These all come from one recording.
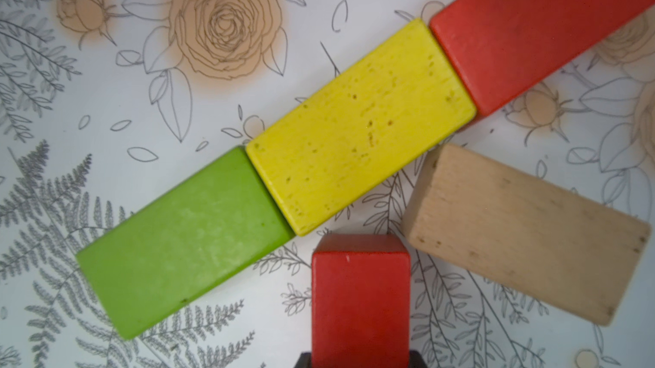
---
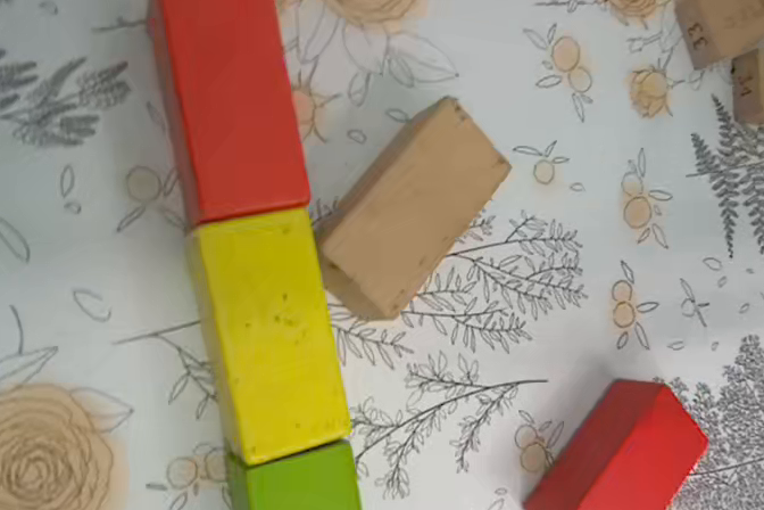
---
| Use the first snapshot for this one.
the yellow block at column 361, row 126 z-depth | 81 millimetres. |
